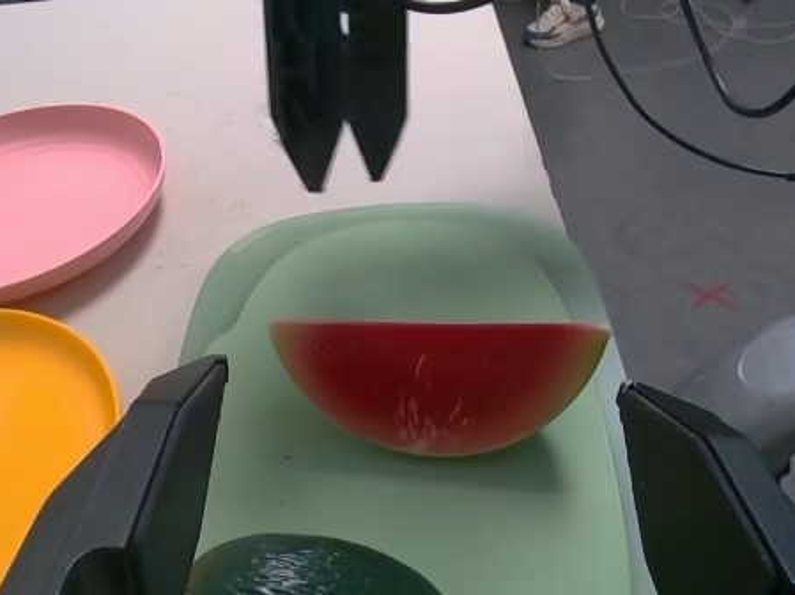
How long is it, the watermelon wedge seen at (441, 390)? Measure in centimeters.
11.3 cm.
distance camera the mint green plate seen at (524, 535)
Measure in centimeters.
28.1 cm.
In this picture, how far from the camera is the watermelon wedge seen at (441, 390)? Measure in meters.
0.277 m.
